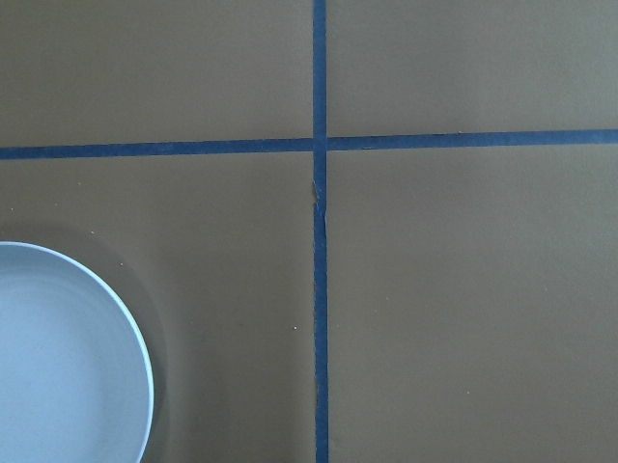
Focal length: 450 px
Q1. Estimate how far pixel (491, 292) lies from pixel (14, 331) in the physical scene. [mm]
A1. Approximately 374 millimetres.

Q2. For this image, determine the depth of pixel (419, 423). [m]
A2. 0.337 metres, roughly.

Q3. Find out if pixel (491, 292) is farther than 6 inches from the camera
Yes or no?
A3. yes

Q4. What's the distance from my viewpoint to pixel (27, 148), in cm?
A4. I'd say 36.2 centimetres.

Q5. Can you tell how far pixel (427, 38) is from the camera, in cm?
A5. Depth: 33.6 centimetres.

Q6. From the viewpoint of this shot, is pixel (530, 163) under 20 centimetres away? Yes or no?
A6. no

